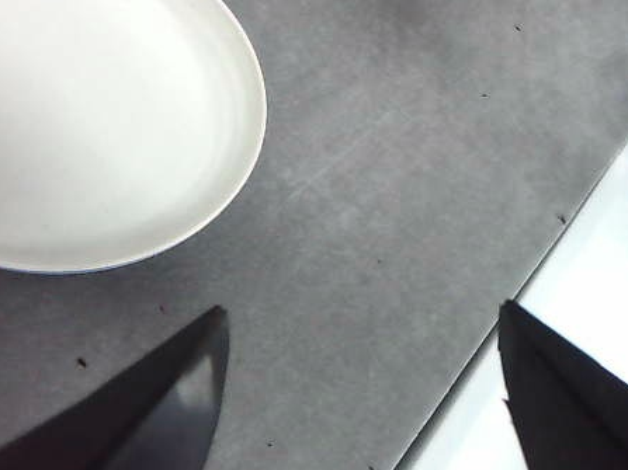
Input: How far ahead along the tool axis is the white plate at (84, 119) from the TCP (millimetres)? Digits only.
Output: 189
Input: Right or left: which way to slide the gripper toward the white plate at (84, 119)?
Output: left
